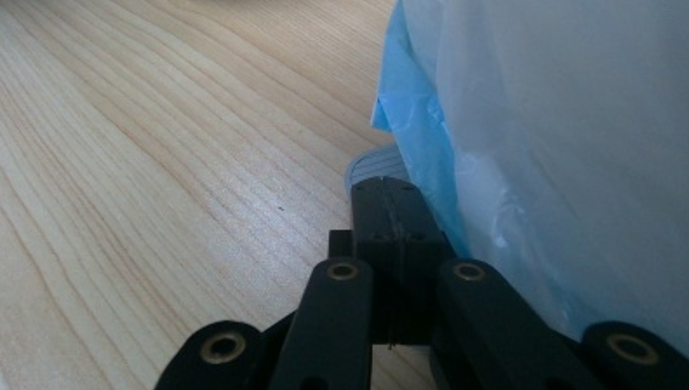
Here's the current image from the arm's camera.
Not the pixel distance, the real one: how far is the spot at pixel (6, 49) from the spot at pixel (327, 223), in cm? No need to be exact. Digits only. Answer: 19
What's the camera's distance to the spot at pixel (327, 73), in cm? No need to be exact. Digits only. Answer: 18
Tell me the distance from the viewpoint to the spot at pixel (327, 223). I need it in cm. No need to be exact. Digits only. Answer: 13
